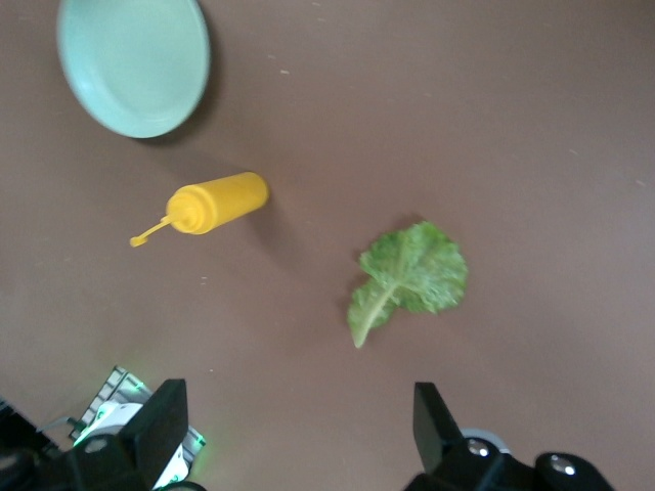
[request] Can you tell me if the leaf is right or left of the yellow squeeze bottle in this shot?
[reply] right
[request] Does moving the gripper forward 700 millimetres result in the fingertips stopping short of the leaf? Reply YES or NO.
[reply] NO
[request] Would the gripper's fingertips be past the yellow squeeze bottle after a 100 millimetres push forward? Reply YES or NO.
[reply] NO
